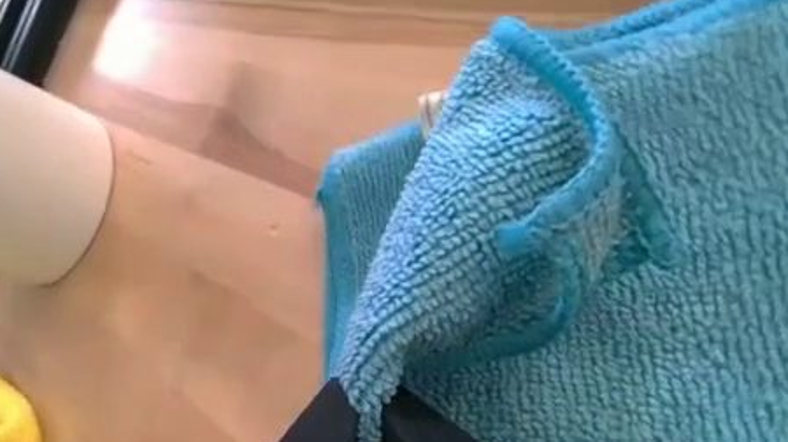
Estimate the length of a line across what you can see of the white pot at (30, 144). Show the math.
Real span ≈ 9.8 cm
Edge pixels: (27, 83), (36, 283)
Apparent span = √((36 - 27)² + (283 - 83)²) = 200 px
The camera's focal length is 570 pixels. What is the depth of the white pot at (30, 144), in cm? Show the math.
Distance from the camera = focal length · real span / apparent span = 570 · 9.8 / 200 = 27.9 cm
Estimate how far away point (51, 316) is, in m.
0.294
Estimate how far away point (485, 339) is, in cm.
11.0
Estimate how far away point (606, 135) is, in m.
0.099
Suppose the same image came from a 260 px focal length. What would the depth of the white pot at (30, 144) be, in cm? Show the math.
Distance from the camera = focal length · real span / apparent span = 260 · 9.8 / 200 = 12.7 cm
